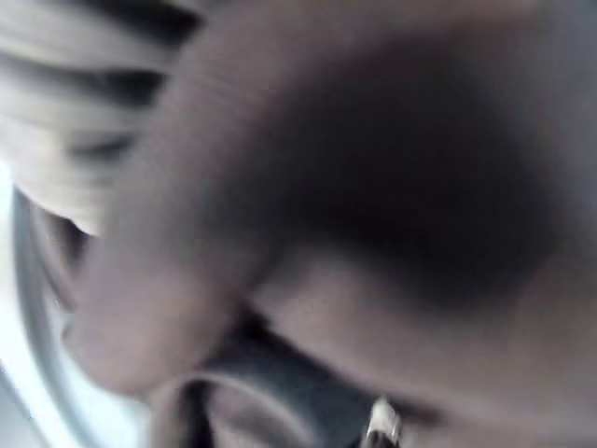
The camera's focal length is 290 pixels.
the surface at (395, 98) further than 15 centimeters from cam
[A] No
[B] Yes
A

So how far away from us is the surface at (74, 68) in this picture?
[A] 8 centimeters
[B] 12 centimeters
[C] 18 centimeters
[D] 26 centimeters
A

Can you tell how far the surface at (257, 57) is from the camera?
[A] 7 centimeters
[B] 4 centimeters
[C] 3 centimeters
[D] 1 centimeter
A

Now find how far the surface at (537, 335) is from the surface at (257, 57).
[A] 18 centimeters
[B] 11 centimeters
[C] 49 centimeters
[D] 29 centimeters
B

Quick one: depth of the surface at (244, 60)?
[A] 32 centimeters
[B] 7 centimeters
[C] 4 centimeters
[D] 15 centimeters
B

